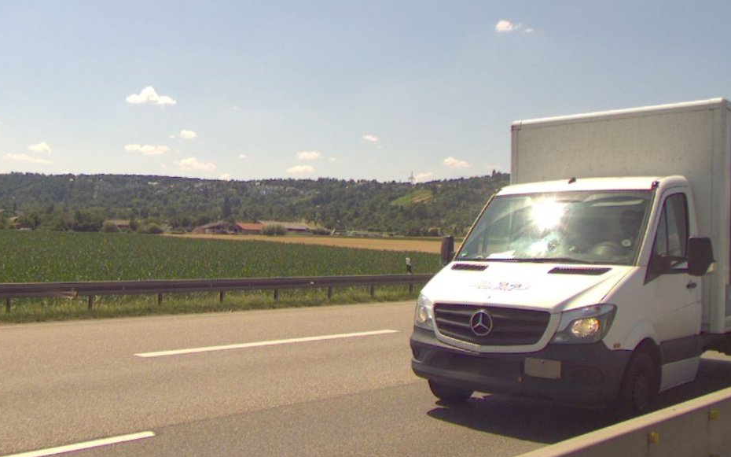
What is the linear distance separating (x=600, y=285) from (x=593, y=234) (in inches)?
84.9

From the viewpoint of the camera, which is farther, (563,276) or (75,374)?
(75,374)

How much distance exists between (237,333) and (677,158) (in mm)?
7353

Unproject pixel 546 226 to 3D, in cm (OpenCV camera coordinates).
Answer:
(196, -1, 934)

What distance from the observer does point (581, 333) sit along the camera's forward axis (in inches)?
277

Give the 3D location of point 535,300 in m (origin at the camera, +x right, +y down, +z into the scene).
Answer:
(1.42, 0.61, 7.17)

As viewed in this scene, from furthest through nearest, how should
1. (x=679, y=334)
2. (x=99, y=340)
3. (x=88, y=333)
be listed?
(x=88, y=333) > (x=99, y=340) > (x=679, y=334)

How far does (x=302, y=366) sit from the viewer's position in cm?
994

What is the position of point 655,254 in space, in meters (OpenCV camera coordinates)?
(2.49, 0.23, 7.54)

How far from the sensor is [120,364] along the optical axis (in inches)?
376

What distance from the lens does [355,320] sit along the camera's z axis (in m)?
16.5

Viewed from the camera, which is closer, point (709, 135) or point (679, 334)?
point (679, 334)

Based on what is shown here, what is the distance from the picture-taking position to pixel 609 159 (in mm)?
9370

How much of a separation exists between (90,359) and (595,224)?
6.24 m

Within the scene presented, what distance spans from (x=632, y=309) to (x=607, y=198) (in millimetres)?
1417

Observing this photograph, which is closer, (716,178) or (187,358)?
(716,178)

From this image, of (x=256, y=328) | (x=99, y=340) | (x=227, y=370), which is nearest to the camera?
(x=227, y=370)

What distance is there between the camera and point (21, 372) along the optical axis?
850 centimetres

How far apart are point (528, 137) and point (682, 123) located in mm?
1672

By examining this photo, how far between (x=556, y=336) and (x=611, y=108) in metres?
3.33

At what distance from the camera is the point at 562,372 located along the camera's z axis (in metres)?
6.95

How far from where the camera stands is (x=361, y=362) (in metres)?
10.5

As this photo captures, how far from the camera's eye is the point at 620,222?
30.0ft
